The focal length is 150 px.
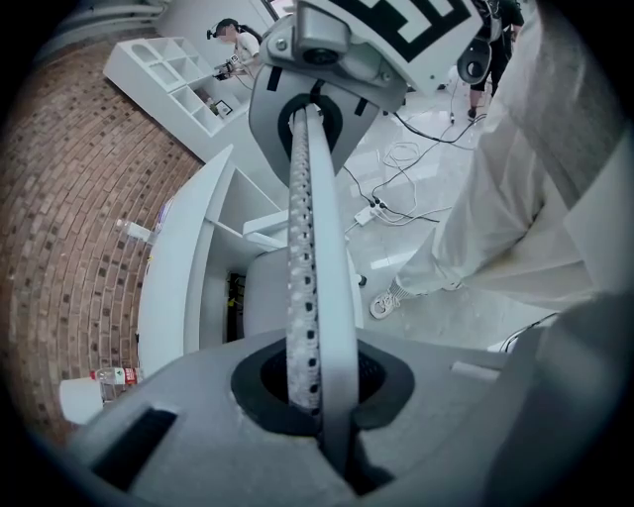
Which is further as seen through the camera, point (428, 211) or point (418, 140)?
point (418, 140)

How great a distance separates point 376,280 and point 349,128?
0.824 meters

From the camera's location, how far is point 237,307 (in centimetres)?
109.6

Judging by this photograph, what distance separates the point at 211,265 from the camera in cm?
79.7

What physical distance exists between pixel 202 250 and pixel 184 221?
157 mm

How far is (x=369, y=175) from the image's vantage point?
1058 mm

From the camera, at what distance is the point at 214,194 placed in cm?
45.8

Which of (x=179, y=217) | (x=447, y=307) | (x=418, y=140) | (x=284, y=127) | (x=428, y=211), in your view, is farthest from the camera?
(x=418, y=140)

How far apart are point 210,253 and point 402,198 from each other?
120.4 cm

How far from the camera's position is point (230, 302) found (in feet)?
3.539

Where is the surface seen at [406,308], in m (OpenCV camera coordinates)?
(0.473, 0.311, 0.690)

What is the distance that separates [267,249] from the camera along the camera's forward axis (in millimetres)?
682

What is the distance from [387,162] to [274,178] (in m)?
1.045

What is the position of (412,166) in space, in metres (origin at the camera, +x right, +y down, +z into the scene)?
(0.732, -0.636, 0.945)

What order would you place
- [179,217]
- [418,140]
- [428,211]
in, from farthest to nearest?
[418,140] → [428,211] → [179,217]

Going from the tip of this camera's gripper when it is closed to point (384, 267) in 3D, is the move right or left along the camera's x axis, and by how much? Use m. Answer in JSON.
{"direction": "right", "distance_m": 0.382}

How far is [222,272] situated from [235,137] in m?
1.041

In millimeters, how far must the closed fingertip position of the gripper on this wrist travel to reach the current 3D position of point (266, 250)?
637

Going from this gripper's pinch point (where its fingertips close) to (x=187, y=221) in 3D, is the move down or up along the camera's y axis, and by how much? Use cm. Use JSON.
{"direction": "up", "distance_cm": 15.0}

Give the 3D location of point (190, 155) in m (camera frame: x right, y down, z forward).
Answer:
(-1.115, -0.831, 0.955)

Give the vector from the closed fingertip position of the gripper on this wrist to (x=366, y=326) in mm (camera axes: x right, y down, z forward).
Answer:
(259, 365, 630)

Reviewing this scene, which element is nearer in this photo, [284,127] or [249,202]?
[284,127]

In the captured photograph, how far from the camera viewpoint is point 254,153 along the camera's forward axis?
1100 millimetres

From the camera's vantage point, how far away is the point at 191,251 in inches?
13.05

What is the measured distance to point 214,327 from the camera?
0.707m

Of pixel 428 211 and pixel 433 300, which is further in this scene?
pixel 428 211

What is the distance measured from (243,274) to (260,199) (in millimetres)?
603
